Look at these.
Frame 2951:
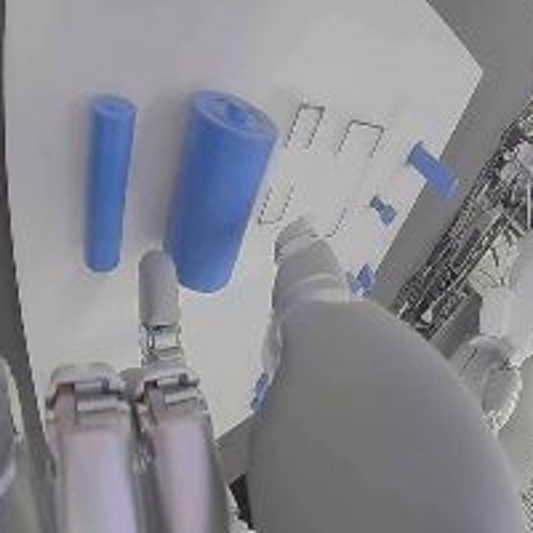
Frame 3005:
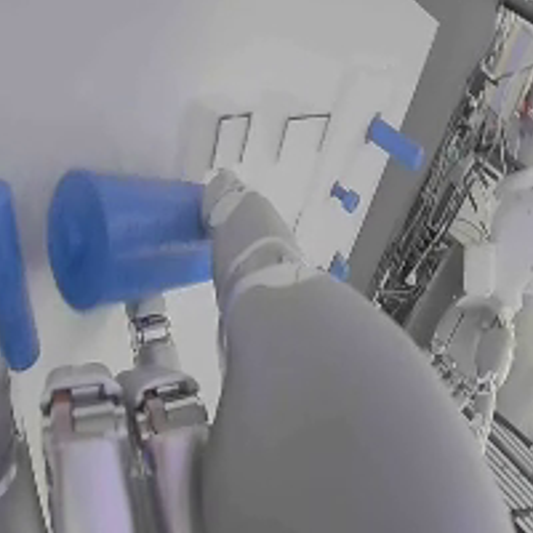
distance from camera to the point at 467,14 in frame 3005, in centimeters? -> 37.1
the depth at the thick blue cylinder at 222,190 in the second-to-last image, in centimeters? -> 12.6
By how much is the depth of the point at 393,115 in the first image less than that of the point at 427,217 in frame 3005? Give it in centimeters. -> 49.5
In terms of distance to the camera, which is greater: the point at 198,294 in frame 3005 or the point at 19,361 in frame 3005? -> point at 198,294 in frame 3005
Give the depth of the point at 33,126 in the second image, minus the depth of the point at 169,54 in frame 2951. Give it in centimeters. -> -2.7
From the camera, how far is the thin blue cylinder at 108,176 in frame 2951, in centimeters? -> 11.0
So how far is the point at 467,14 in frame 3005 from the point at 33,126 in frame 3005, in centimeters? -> 47.6
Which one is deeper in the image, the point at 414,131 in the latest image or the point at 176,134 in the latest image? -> point at 414,131 in the latest image
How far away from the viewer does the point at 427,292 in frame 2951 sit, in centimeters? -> 78.0
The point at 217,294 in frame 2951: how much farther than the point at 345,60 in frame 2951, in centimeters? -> 4.2
